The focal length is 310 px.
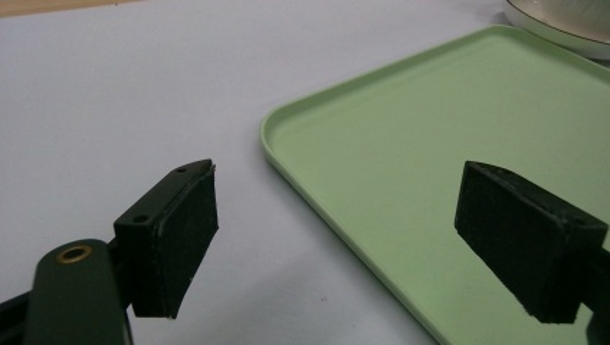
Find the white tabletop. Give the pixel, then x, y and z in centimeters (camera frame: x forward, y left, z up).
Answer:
(108,99), at (22.1, 14.0, 5.2)

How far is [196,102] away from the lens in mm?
232

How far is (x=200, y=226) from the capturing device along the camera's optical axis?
8.8 cm

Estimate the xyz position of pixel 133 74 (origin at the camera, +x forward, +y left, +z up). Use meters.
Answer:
(0.243, 0.135, 0.078)

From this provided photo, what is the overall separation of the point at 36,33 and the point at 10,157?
14.7 cm

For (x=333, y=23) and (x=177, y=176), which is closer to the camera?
(x=177, y=176)

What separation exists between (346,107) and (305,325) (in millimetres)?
163

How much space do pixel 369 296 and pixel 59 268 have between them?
131mm

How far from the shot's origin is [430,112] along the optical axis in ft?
0.840

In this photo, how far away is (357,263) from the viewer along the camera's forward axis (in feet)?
0.541

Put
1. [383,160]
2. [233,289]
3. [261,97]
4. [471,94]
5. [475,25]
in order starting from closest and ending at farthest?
1. [233,289]
2. [383,160]
3. [261,97]
4. [471,94]
5. [475,25]

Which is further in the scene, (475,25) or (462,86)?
(475,25)

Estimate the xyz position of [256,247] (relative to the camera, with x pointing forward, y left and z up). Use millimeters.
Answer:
(163, 25, -39)

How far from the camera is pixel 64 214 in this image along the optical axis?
0.161m

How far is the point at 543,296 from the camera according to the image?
0.223 feet

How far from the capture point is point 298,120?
0.744 feet

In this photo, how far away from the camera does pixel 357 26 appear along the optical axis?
351 millimetres

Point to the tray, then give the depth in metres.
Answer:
(403,122), 0.243 metres

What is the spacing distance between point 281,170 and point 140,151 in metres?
0.090
